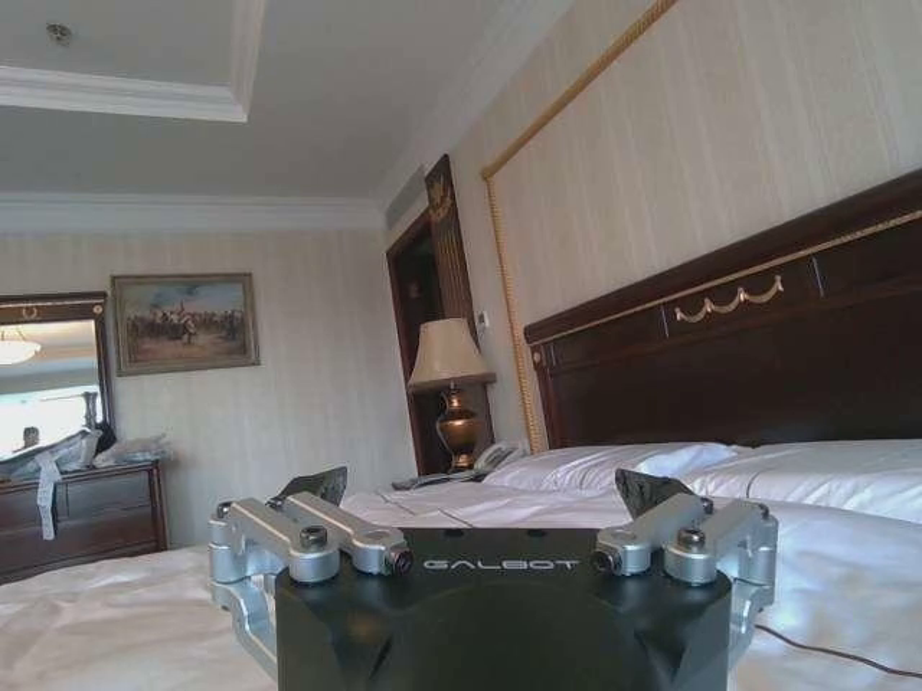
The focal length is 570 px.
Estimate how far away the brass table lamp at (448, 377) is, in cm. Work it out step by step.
Physical span ~ 57.2 cm
Edges: (422, 327), (477, 432)
Apparent span = sqrt((477 - 422)**2 + (432 - 327)**2) = 119 px
Distance = focal length * physical span / apparent span = 570 * 57.2 / 119 = 274.0 cm
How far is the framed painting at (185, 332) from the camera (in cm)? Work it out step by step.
Physical span ~ 59.8 cm
Edges: (182, 276), (188, 369)
Apparent span = sqrt((188 - 182)**2 + (369 - 276)**2) = 93 px
Distance = focal length * physical span / apparent span = 570 * 59.8 / 93 = 366.5 cm
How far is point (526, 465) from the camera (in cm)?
187.2
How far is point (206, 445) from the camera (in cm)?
345.8
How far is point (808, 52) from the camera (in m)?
1.310
